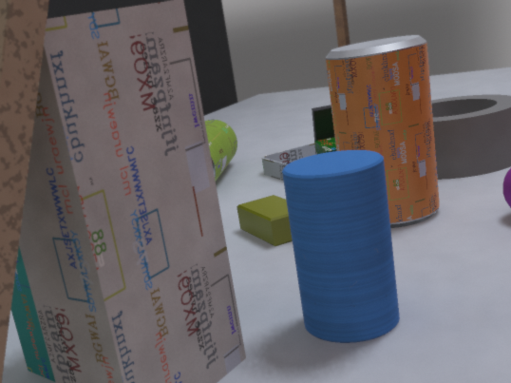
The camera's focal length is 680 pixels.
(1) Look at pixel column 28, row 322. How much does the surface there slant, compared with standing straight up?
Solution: 0 deg.
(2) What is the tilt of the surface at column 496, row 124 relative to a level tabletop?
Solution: 90 deg.
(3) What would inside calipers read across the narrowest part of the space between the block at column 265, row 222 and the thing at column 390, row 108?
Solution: 1 inch.
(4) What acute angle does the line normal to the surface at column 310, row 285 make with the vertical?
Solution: 90 deg.
